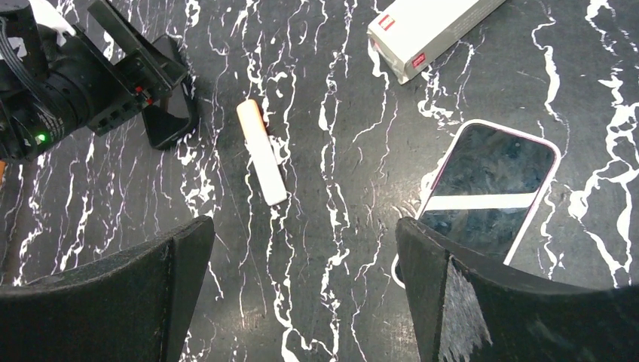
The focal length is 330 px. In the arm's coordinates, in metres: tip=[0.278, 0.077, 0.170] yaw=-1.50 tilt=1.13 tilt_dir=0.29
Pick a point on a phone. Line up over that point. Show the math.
Phone: at (484, 194)
Going straight down, the gripper lands at: (383, 236)
Error right in the image ≈ 0.084 m
Error up in the image ≈ 0.030 m
Image right, in the arm's axes = (cos(yaw), sin(yaw)) = (cos(-1.50), sin(-1.50)) = (0.071, -0.997)
Image up, in the arm's axes = (-sin(yaw), cos(yaw)) = (0.997, 0.071)
Move = error right * image right + error up * image up = 0.084 * (0.071, -0.997) + 0.030 * (0.997, 0.071) = (0.036, -0.082) m
Goal = tip + move = (0.278, 0.077) + (0.036, -0.082) = (0.314, -0.005) m
Distance to move = sqrt(0.036^2 + (-0.082)^2) = 0.090 m
Lined up before moving (within 0.02 m)? 0.090 >= 0.02, so no
